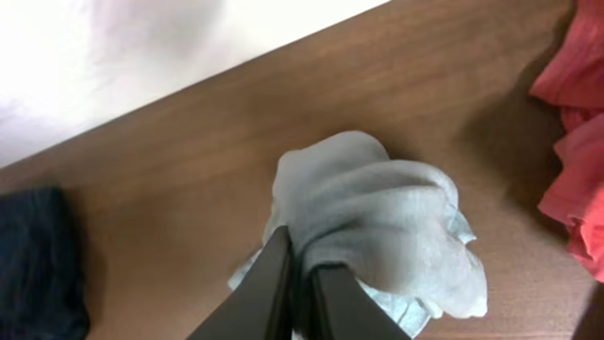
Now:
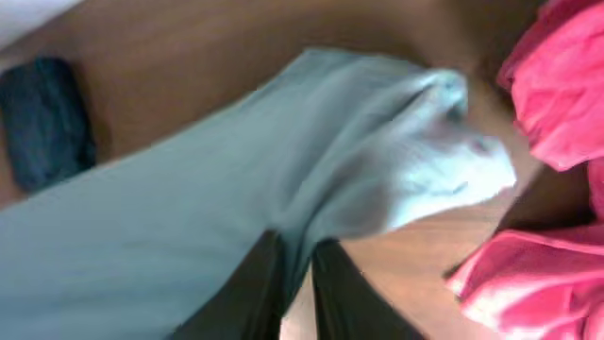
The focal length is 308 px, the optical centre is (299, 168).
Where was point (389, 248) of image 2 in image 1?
out of view
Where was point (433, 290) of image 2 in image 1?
out of view
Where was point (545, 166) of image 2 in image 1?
[601, 287]
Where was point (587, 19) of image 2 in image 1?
out of view
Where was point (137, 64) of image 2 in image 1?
[146, 192]
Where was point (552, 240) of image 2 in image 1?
out of view
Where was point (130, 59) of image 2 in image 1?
[138, 187]
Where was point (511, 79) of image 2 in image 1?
[577, 220]
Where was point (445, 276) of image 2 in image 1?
out of view
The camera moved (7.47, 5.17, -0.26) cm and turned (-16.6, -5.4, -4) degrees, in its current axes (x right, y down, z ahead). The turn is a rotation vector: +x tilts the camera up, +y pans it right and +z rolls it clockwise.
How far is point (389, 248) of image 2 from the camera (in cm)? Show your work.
Match in image 1: out of view, so can't triangulate
Depth by eye ≈ 37.4 cm
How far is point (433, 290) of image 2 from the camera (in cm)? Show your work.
Match in image 1: out of view, so can't triangulate
Depth by eye ≈ 35.7 cm
